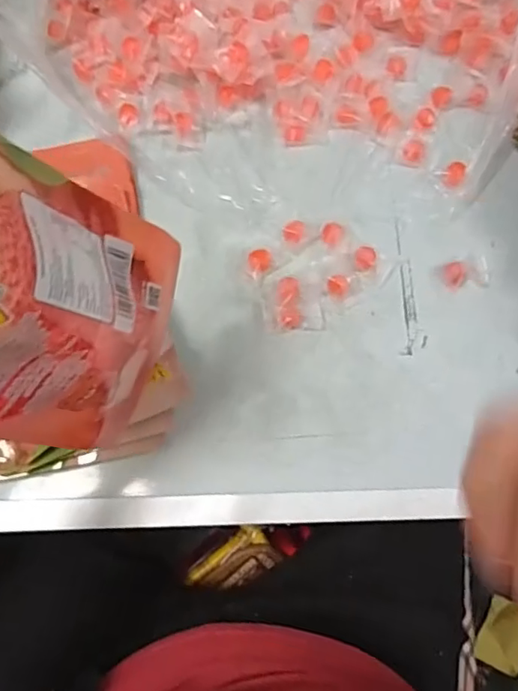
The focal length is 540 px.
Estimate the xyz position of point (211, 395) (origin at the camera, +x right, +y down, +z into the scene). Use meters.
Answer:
(-0.041, 0.043, 0.471)

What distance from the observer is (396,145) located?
546 millimetres

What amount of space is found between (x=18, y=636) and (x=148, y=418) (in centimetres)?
25.8

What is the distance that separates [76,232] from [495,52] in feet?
1.68

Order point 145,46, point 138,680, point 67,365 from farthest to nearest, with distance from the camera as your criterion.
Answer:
point 145,46 > point 138,680 > point 67,365

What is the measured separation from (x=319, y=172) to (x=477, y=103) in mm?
185

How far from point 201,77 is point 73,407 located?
39.2 centimetres

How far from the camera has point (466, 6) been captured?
55.4cm

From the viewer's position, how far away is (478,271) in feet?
1.63

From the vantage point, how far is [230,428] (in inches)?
18.39

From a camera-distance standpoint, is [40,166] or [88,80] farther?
[88,80]

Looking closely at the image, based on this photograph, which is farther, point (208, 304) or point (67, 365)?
point (208, 304)

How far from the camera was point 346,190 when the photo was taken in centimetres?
53.7

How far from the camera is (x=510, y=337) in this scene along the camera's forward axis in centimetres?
50.6

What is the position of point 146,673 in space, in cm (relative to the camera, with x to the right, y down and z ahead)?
(-8.7, 25.3, 41.7)

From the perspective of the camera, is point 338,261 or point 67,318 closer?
point 67,318

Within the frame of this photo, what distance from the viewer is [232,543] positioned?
599mm

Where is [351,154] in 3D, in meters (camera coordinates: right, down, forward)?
(0.093, -0.193, 0.548)

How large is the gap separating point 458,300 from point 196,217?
0.26 m

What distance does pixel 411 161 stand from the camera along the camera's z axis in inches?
21.14

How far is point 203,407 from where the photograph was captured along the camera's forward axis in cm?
46.8

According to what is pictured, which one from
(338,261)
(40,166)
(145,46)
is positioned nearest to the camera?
(40,166)

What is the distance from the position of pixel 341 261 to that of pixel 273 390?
0.452ft
